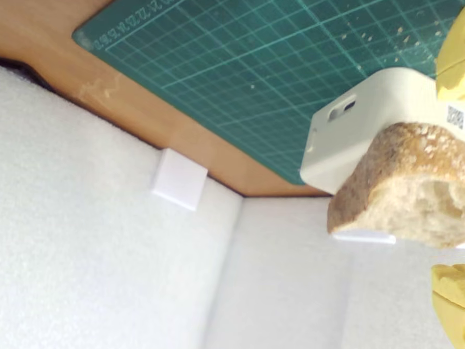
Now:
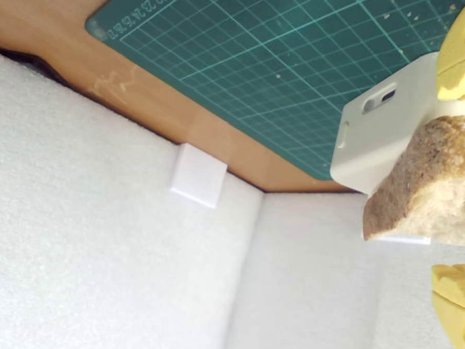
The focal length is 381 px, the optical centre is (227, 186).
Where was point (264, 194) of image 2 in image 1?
[243, 198]
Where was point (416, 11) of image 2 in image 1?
[369, 33]
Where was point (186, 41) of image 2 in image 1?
[168, 52]
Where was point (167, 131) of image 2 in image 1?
[149, 136]
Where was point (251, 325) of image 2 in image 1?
[228, 323]
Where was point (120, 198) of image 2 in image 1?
[102, 199]
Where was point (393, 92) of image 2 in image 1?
[353, 103]
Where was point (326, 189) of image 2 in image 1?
[300, 193]
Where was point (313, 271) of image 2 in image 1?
[287, 270]
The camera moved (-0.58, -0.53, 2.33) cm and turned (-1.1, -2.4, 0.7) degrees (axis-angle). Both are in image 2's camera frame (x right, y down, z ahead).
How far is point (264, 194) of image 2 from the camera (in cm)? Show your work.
Match in image 1: (243, 198)
Lens distortion: small
With the camera's turn undone = (243, 198) rotated by (1.1, 2.4, -0.7) degrees = (259, 190)
Parallax in x = 259 − 264 = -5 px, too small to triangulate
Depth ≈ 59.5 cm
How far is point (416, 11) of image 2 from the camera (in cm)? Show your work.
Match in image 1: (369, 33)
Lens distortion: small
With the camera's turn undone = (369, 33) rotated by (1.1, 2.4, -0.7) degrees = (387, 20)
Parallax in x = 387 − 416 = -29 px
Pixels from centre = 387 − 227 = 160 px
Depth = (focal length × move right − pixels from centre × move ahead) ÷ parallax = (381 × (-0.58) − 160 × 2.33) ÷ (-29) = (-220.98 − 372.8) ÷ (-29) = -593.78 ÷ (-29) = 20.5 cm
